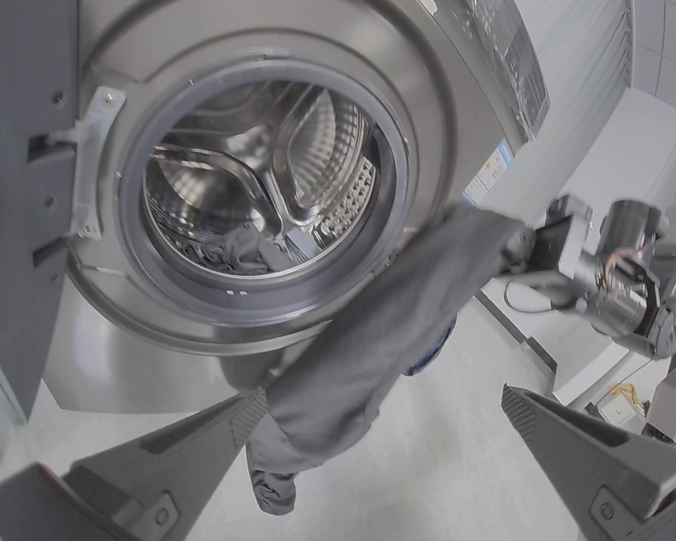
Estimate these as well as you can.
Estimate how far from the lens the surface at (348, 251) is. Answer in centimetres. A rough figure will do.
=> 40cm
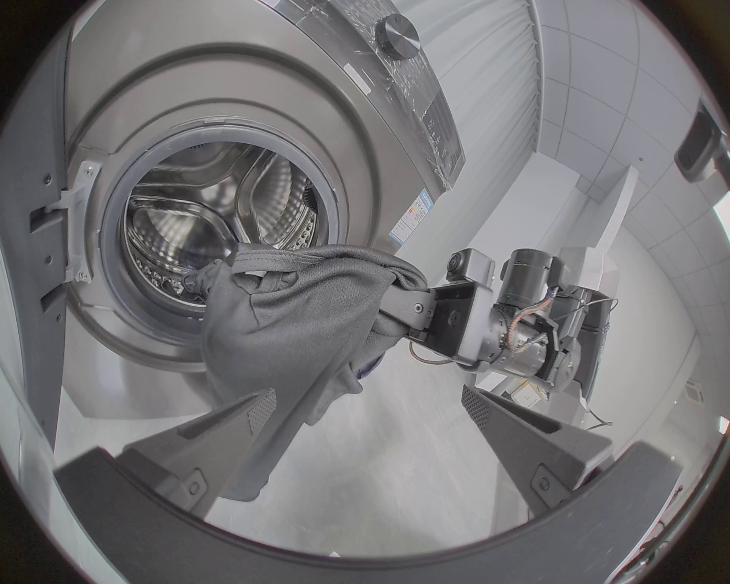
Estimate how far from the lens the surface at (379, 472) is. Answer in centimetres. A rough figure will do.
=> 54cm
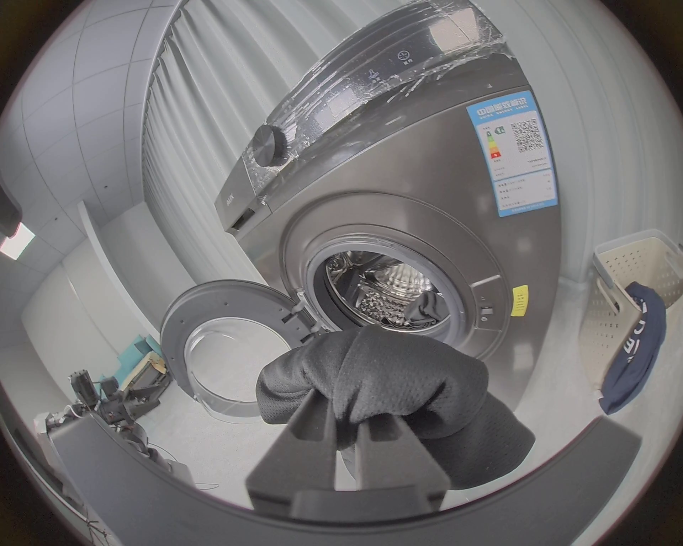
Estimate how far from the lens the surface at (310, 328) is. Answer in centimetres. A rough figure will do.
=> 47cm
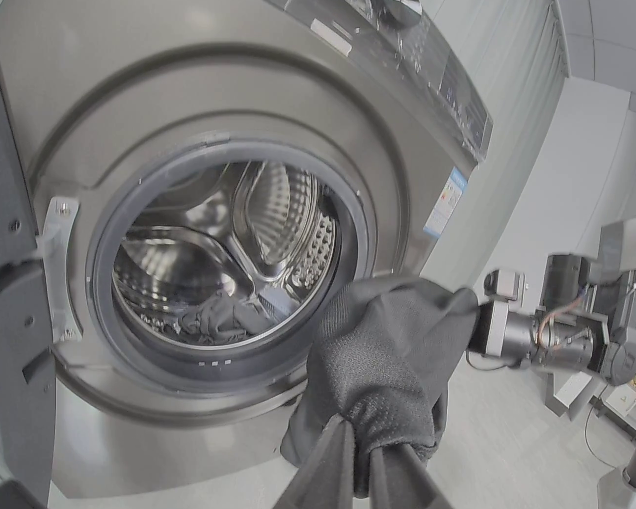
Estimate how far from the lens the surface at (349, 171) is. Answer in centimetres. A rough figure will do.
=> 28cm
